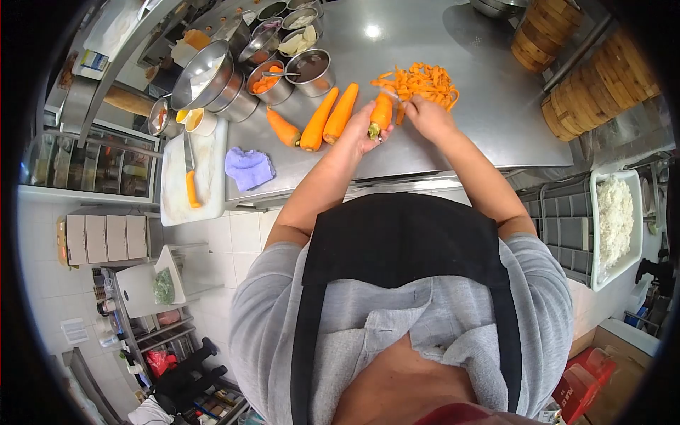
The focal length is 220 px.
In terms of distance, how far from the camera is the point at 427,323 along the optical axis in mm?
153

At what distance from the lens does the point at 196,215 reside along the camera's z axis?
0.57 m

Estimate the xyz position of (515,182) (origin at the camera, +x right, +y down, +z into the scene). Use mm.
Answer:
(783, -150, 805)

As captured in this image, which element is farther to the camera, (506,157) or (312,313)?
(506,157)

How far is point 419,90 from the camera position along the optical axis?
0.46 metres

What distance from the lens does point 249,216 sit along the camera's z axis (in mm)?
1497

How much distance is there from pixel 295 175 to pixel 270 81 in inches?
11.31

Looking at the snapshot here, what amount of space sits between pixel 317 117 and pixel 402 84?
0.749 ft

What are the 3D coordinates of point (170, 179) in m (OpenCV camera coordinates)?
(-0.695, -0.134, 0.613)

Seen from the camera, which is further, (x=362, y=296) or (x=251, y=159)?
(x=251, y=159)

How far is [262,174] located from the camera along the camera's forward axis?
53.0 cm

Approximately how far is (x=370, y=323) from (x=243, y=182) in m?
0.51

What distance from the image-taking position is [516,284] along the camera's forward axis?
0.15 meters

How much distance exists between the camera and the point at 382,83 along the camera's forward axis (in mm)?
488

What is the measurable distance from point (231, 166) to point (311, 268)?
18.53 inches

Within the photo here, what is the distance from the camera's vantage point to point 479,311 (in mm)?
145

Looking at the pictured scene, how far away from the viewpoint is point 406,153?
48.1 centimetres

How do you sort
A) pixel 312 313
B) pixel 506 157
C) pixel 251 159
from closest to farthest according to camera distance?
pixel 312 313, pixel 506 157, pixel 251 159

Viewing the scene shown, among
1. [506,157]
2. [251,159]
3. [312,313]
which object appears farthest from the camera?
[251,159]

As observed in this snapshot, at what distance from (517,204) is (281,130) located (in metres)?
0.54

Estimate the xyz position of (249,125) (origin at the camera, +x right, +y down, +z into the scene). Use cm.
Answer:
(-33.2, -28.9, 61.3)

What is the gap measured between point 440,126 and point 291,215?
0.31m

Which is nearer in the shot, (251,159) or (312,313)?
(312,313)
